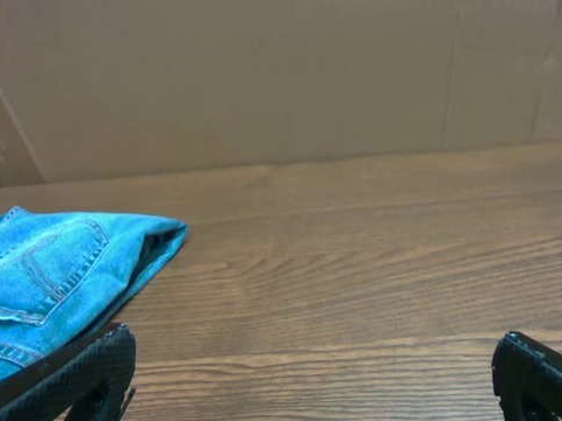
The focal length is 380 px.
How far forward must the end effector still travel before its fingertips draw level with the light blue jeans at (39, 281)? The light blue jeans at (39, 281) is 19.2 cm ahead.
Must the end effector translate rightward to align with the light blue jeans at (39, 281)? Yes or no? No
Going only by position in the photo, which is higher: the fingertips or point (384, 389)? In the photo, the fingertips appear higher than point (384, 389).
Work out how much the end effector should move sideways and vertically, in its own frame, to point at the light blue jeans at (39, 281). The sideways and vertical offset from the gripper's axis to the light blue jeans at (39, 281) is 23.8 cm to the left and 12.4 cm down.
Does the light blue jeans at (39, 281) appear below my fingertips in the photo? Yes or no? No.
